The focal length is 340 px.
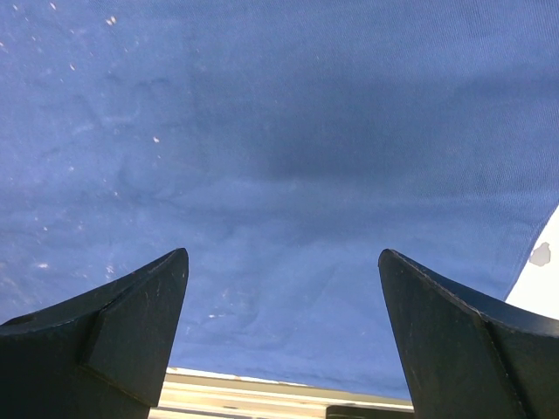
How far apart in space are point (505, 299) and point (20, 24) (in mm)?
321

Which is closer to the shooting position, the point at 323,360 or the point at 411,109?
the point at 411,109

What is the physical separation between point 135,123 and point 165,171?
2.9 cm

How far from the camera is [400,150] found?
0.563 feet

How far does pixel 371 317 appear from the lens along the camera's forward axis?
0.260m

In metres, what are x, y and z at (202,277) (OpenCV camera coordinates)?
(-0.063, 0.046, 0.256)

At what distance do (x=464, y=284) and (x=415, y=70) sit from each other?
5.78 inches

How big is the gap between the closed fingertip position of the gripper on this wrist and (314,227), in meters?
0.064

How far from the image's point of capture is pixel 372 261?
225 millimetres

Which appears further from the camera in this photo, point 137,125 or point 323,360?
point 323,360

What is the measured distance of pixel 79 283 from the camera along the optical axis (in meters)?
0.278

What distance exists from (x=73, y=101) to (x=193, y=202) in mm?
81

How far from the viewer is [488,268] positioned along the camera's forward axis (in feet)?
0.706

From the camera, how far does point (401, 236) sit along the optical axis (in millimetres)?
207

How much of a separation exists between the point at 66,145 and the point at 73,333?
6.24 inches

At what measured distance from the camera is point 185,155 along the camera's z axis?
18.5 cm

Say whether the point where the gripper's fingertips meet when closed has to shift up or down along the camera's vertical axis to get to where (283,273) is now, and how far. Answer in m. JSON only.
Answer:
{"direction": "down", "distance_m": 0.023}

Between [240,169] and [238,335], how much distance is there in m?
0.168

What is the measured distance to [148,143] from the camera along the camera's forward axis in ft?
0.603

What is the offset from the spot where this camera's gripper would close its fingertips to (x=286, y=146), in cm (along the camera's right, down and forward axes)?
(0.1, -5.3, 2.8)

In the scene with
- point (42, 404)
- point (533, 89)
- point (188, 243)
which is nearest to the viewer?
point (42, 404)

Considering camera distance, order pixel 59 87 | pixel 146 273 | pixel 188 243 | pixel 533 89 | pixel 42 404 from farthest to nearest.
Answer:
pixel 188 243 > pixel 59 87 > pixel 533 89 > pixel 146 273 > pixel 42 404

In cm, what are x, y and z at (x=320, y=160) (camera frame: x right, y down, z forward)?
(1.8, -2.9, 18.0)

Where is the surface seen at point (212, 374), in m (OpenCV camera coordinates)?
(-0.078, 0.169, 0.360)

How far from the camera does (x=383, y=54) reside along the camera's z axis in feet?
0.492

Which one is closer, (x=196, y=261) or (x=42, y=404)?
(x=42, y=404)

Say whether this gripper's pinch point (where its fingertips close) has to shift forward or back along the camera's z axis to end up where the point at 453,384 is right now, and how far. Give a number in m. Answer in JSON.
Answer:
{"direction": "back", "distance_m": 0.066}
